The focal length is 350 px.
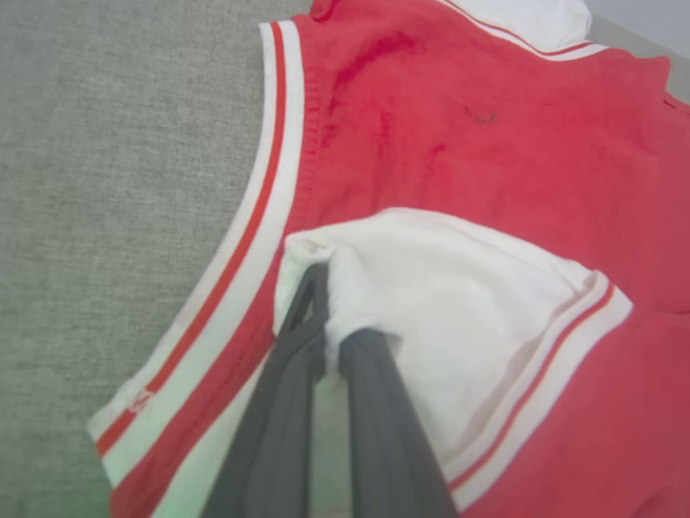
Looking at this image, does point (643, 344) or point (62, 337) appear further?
point (643, 344)

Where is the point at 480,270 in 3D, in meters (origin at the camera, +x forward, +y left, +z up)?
(0.124, -0.047, -0.004)

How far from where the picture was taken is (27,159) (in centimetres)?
10.7

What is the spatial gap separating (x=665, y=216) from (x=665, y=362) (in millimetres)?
84

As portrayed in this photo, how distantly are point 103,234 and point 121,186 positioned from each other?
17 mm

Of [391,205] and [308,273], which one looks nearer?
[308,273]

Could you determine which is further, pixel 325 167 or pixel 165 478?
pixel 325 167

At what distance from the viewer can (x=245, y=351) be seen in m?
0.10

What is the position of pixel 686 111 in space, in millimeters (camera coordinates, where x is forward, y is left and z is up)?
(239, -247, 107)

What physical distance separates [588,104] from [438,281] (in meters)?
0.14

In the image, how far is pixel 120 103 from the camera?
0.12 meters

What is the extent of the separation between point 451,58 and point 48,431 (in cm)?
20.7

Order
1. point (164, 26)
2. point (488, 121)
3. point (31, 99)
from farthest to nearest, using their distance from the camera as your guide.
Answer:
1. point (488, 121)
2. point (164, 26)
3. point (31, 99)

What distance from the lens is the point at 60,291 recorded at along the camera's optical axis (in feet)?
0.32

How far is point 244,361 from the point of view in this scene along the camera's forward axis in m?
0.10

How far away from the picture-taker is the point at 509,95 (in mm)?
174

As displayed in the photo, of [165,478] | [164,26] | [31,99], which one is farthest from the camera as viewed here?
[164,26]

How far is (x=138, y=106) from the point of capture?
0.12 m

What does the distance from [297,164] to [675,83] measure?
327 millimetres

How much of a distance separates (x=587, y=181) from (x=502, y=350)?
10.5cm

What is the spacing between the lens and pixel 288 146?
131 millimetres

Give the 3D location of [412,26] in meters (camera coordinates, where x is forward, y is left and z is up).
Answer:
(0.159, -0.032, 0.108)

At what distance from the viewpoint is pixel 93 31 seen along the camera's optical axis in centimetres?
13.0
